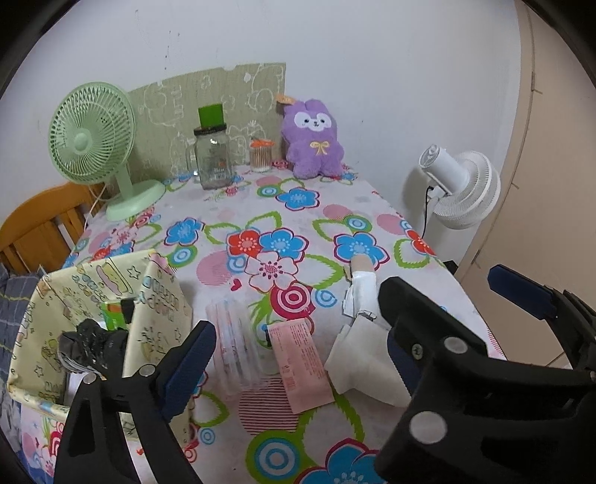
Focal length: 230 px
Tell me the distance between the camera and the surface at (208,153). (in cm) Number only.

40.8

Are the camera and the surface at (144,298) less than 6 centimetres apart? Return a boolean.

False

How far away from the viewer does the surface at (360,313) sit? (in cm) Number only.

22.4

